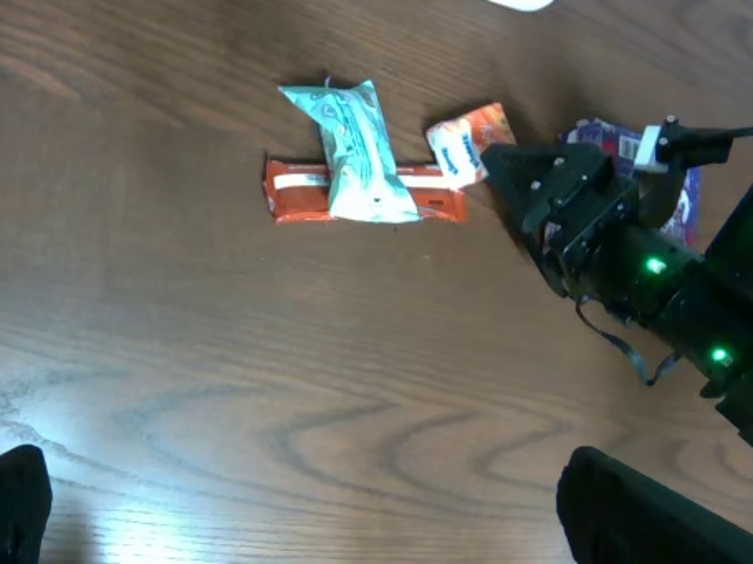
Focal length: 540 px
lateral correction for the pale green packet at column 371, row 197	right
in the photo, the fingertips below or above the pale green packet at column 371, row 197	below
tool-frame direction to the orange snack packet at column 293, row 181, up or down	down
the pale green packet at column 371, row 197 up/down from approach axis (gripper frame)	down: 0.037 m
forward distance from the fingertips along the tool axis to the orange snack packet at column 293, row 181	0.326 m
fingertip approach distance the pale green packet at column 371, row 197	0.297 m
